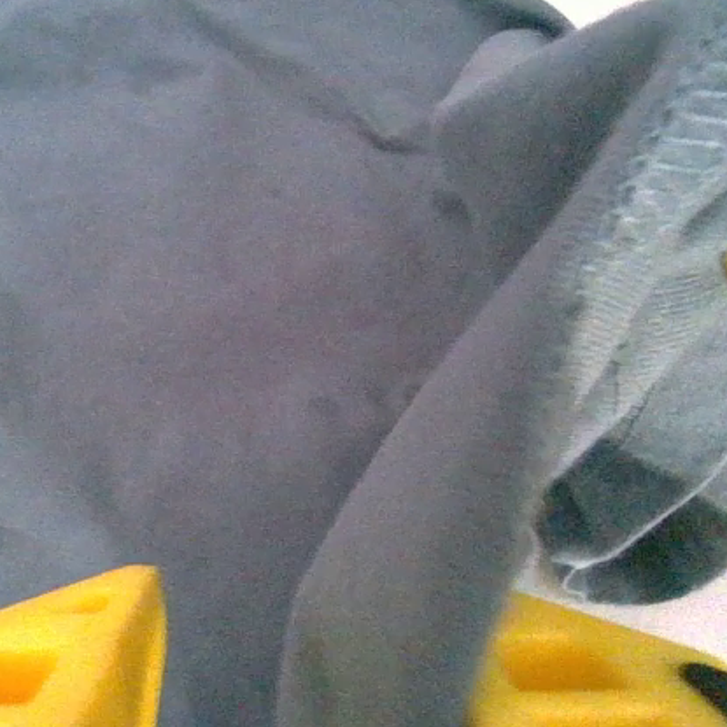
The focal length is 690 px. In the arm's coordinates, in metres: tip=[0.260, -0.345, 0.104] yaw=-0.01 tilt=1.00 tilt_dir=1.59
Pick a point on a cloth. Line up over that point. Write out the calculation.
Cloth: at (109, 230)
Going straight down, the gripper lands at: (296, 670)
Gap right in the picture ≈ -0.059 m
Gap up in the picture ≈ 0.135 m
Picture right, in the arm's axes = (cos(yaw), sin(yaw)) = (cos(-0.01), sin(-0.01)) = (1.000, -0.010)
Picture up, in the arm's axes = (-sin(yaw), cos(yaw)) = (0.010, 1.000)
Move = gap right × picture right + gap up × picture up = -0.059 × (1.000, -0.010) + 0.135 × (0.010, 1.000) = (-0.058, 0.136) m
New position = tip + move = (0.260, -0.345) + (-0.058, 0.136) = (0.202, -0.209) m
Length of the move = √((-0.058)² + 0.136²) = 0.148 m
Already lined up (within 0.02 m)? 0.148 ≥ 0.02, so no
